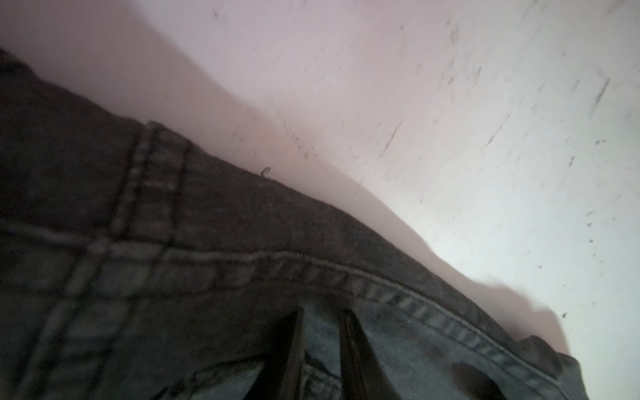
(1) Of the point at column 439, row 124 and the point at column 468, row 355, is the latter farther from the camera?
Options: No | Yes
Solution: Yes
(2) How far do you reckon the point at column 468, row 355 is from the point at column 439, row 124?
Options: 5 inches | 3 inches
Solution: 5 inches
(3) How far does the point at column 363, row 106 lie from the point of view of this shot?
Options: 6 inches | 3 inches
Solution: 3 inches
(4) For this image, determine the depth of the point at column 490, row 120.
Options: 16 inches | 8 inches | 4 inches
Solution: 4 inches
(5) What is the true 3D distance from the point at column 455, row 101 to the point at column 549, row 144?
Options: 4 inches | 2 inches
Solution: 2 inches
